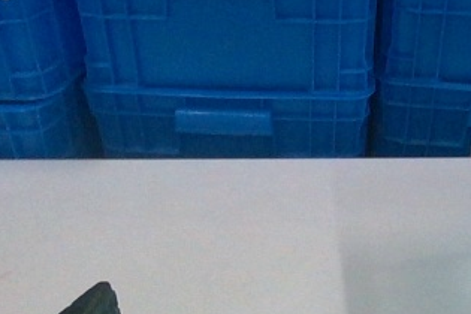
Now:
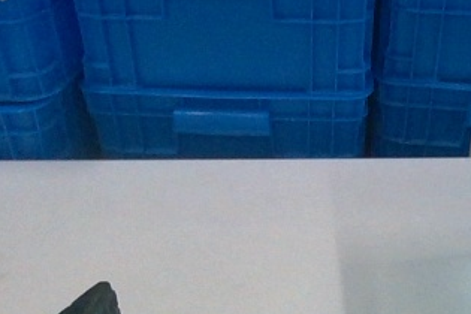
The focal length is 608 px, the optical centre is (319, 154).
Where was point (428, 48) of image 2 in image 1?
[429, 48]
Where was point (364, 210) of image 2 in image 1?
[365, 209]
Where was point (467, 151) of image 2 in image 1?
[468, 151]
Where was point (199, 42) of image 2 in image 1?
[201, 42]
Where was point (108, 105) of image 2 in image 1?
[110, 104]
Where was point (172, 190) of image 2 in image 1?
[174, 189]
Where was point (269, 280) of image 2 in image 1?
[271, 279]
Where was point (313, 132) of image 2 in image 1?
[314, 132]
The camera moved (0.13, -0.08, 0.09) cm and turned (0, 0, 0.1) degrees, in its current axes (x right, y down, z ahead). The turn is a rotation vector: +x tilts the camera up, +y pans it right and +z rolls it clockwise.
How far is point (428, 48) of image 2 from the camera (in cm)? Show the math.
Same point in image 1: (429, 48)
Lens distortion: small
With the camera's turn undone = (429, 48) rotated by (0, 0, -0.1) degrees = (429, 48)
Parallax in x = 429 − 428 = 1 px, too small to triangulate
Depth ≈ 64.8 cm
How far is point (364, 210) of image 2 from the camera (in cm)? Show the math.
Same point in image 1: (365, 209)
Lens distortion: small
With the camera's turn undone = (365, 209) rotated by (0, 0, -0.1) degrees = (365, 209)
Parallax in x = 365 − 364 = 1 px, too small to triangulate
Depth ≈ 54.4 cm
